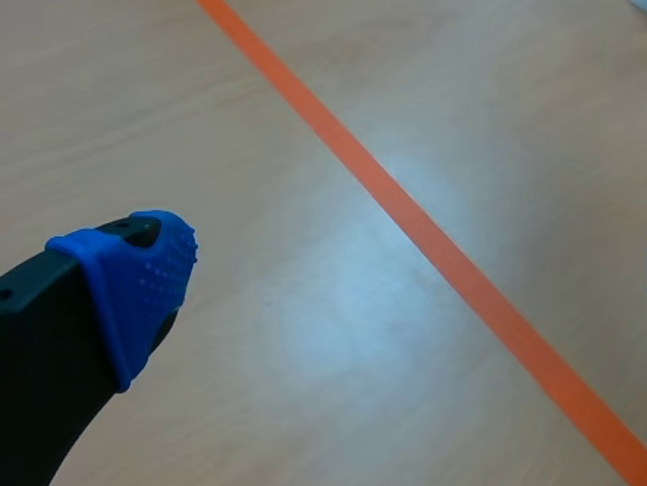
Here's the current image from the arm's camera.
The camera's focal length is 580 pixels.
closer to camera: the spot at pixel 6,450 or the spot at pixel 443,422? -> spot at pixel 6,450
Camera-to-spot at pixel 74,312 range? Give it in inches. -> 3.4
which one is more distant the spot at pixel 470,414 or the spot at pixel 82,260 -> spot at pixel 470,414
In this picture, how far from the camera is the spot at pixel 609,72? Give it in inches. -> 15.7
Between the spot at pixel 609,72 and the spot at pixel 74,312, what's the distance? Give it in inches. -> 16.5
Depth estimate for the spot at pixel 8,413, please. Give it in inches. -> 3.0
